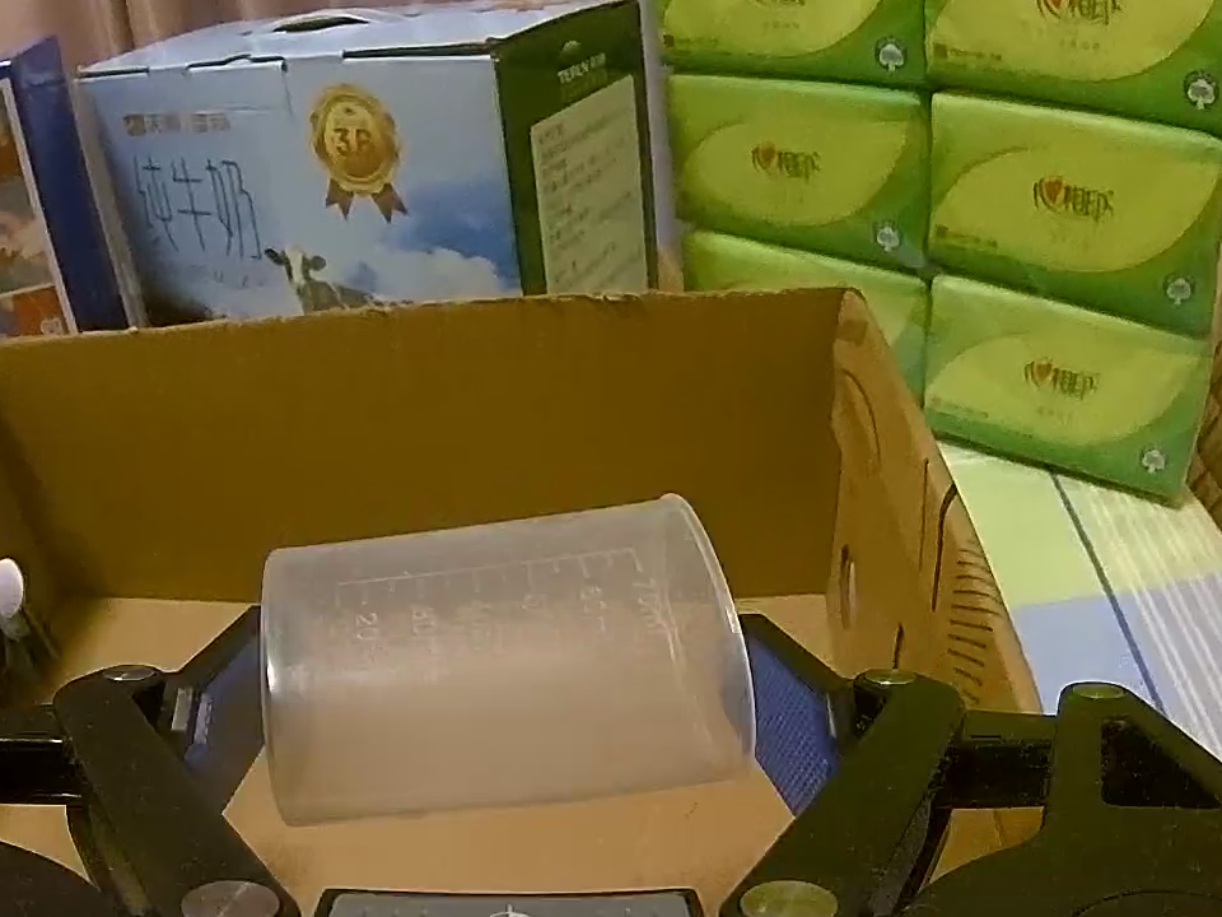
closer to viewer the frosted plastic container vs the cardboard box at (x=435, y=150):
the frosted plastic container
the frosted plastic container measured length:
2.5 in
